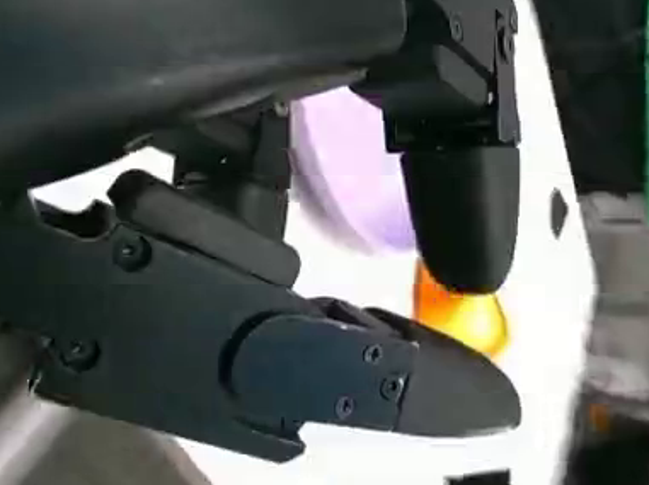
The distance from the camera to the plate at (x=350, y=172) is 14 inches.
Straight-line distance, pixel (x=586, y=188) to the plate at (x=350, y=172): 31 inches.
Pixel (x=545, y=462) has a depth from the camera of 26 inches.
